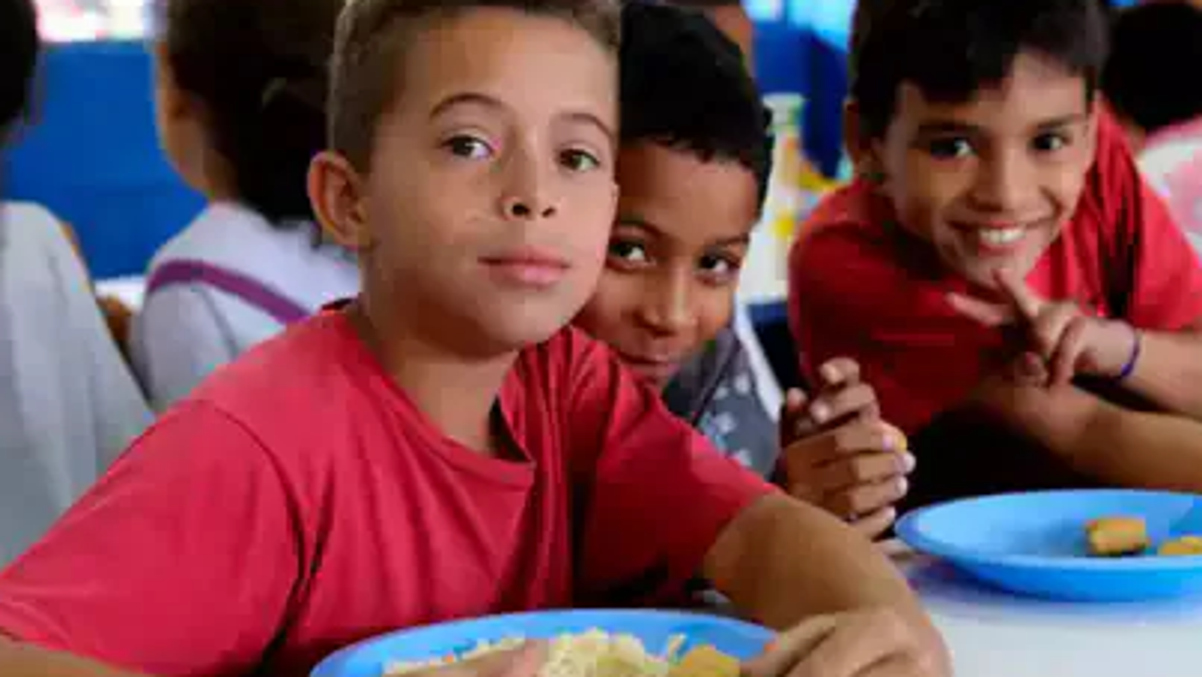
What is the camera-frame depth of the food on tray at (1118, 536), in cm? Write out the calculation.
Edge pixels: (1085, 540), (1148, 532)
True size across the view ≈ 5.0 cm
Size in pixels = √((1148 - 1085)² + (540 - 532)²) = 64 px
Focal length ≈ 1780 px
Depth = focal length · true size / size in pixels = 1780 · 5.0 / 64 = 139.1 cm
